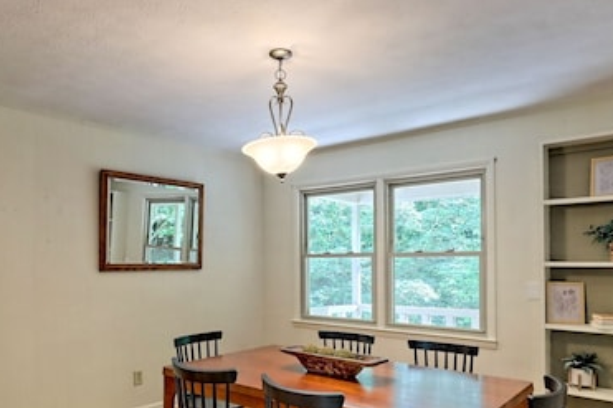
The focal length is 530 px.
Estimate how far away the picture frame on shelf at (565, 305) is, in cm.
361.9
